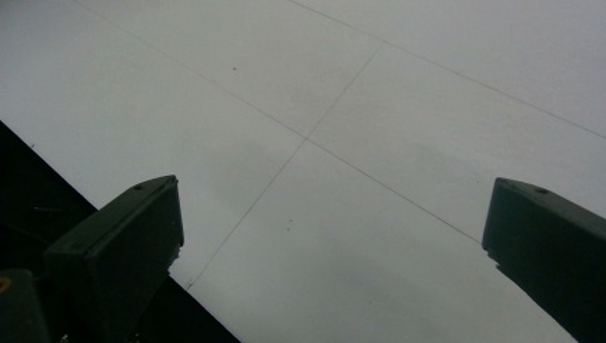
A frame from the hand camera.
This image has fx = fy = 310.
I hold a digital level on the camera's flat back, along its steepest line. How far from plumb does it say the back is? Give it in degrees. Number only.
67

